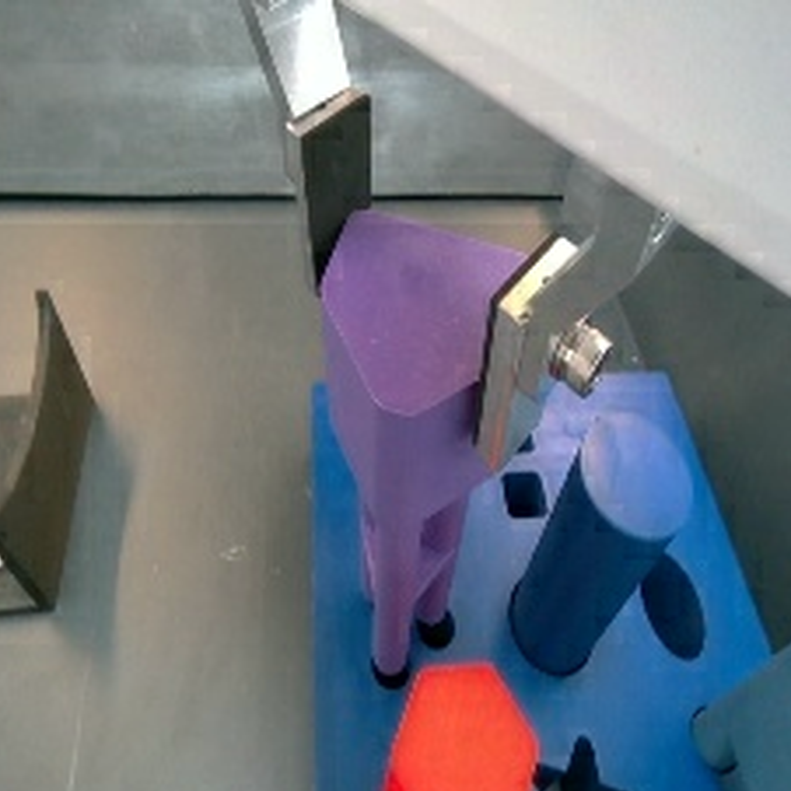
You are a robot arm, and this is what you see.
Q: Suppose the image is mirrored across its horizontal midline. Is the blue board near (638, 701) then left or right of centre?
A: Right.
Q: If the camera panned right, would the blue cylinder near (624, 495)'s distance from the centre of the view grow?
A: No.
